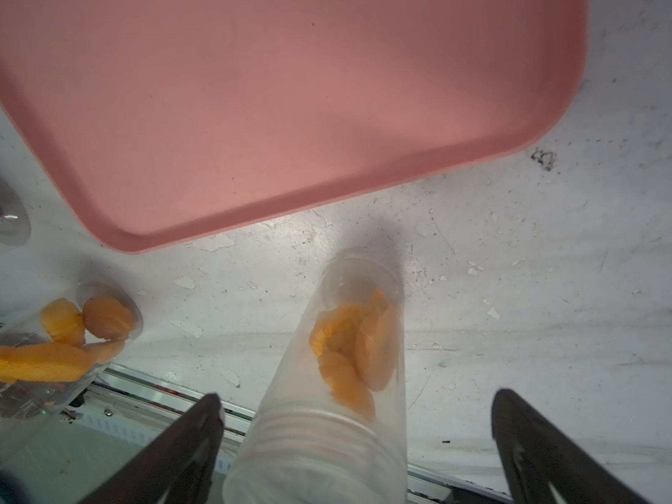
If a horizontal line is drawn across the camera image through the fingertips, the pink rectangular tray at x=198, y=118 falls above it.
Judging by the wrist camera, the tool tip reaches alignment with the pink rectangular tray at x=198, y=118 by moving up.
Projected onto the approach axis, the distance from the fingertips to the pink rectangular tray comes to 4 inches.
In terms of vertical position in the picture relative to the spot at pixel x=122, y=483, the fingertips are further up.
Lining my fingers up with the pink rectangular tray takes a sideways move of 4 inches left.
